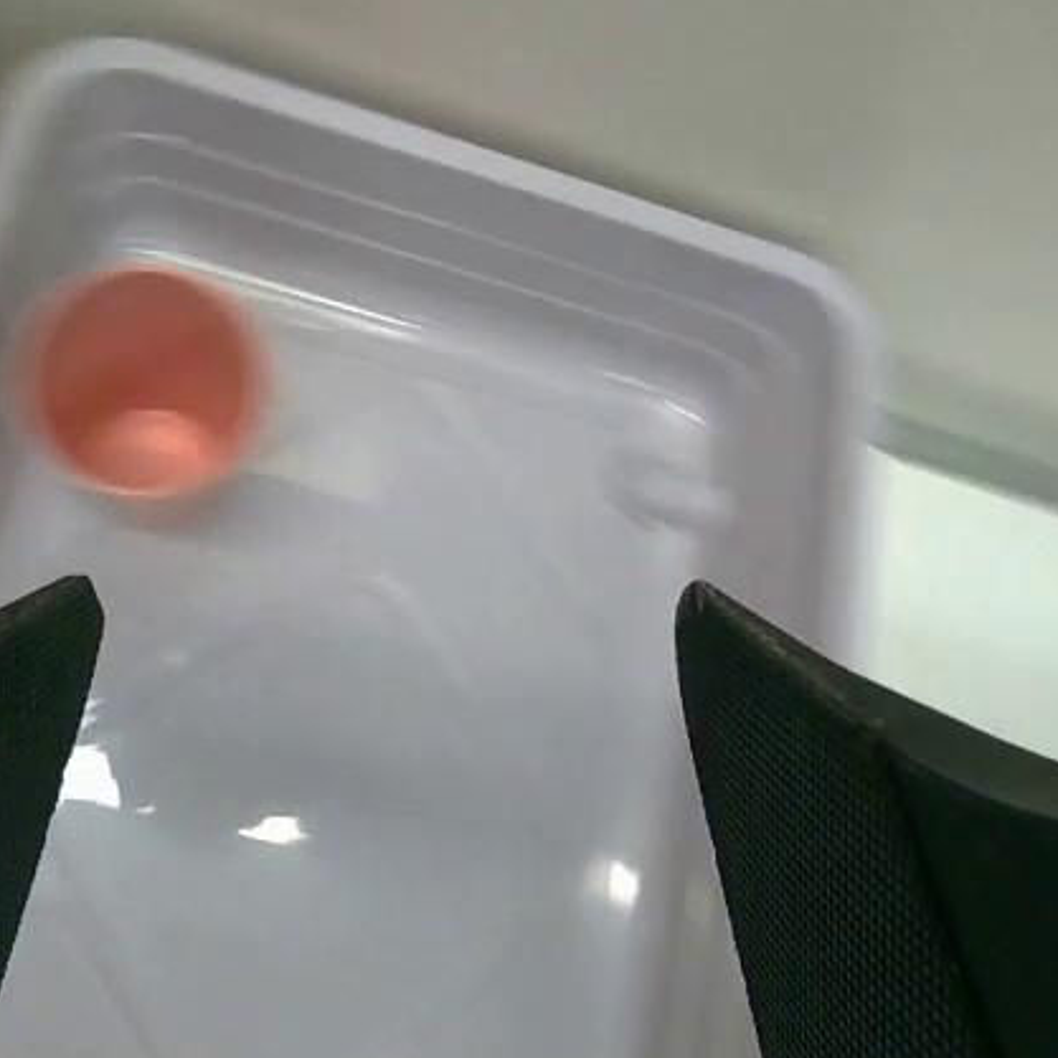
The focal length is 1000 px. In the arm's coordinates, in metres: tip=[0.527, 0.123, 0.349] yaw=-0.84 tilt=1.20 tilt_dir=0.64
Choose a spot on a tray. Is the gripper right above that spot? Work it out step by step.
Tray: pixel (379, 830)
Spot straight below the gripper: (246, 728)
Offset right in the image ≈ 0.063 m
Offset up in the image ≈ -0.044 m
Image right, in the arm's axes = (cos(yaw), sin(yaw)) = (cos(-0.84), sin(-0.84)) = (0.667, -0.745)
Image up, in the arm's axes = (-sin(yaw), cos(yaw)) = (0.745, 0.667)
Move = offset right · image right + offset up · image up = 0.063 · (0.667, -0.745) + (-0.044) · (0.745, 0.667) = (0.009, -0.076) m
New position = tip + move = (0.527, 0.123) + (0.009, -0.076) = (0.536, 0.047) m
Length of the move = √(0.009² + (-0.076)²) = 0.077 m
Lined up (within 0.02 m)? 0.077 ≥ 0.02, so no
